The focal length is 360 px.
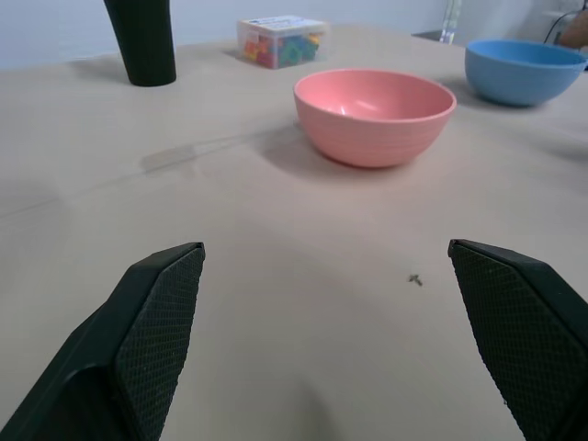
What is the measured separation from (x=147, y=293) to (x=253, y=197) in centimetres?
21.4

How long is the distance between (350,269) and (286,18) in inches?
21.05

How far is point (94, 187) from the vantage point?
11.45 inches

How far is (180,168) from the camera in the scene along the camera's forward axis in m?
0.32

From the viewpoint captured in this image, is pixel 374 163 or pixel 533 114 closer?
pixel 374 163

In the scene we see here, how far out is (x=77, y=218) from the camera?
0.26 m

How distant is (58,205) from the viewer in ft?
0.89

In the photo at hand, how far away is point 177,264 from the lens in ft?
0.27

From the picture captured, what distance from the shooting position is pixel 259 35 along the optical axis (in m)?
0.55

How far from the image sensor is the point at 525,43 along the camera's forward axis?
0.47m

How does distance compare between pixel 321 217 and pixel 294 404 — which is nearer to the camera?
pixel 294 404

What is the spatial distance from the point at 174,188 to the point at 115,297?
23.5cm

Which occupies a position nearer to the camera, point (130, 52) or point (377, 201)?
point (377, 201)

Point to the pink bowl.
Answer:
[374, 114]

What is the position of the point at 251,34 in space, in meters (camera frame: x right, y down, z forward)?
(-0.066, -0.295, 0.569)

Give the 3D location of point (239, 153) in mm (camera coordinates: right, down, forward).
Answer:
(-50, -63, 338)

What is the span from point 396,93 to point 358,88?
1.48 inches

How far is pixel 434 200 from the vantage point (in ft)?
0.89
